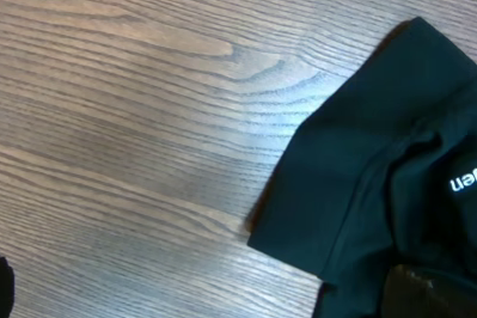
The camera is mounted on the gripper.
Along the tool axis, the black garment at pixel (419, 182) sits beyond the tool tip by 0.16 meters.
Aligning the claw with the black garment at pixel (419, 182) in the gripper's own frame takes 0.15 meters right and 0.07 meters down.
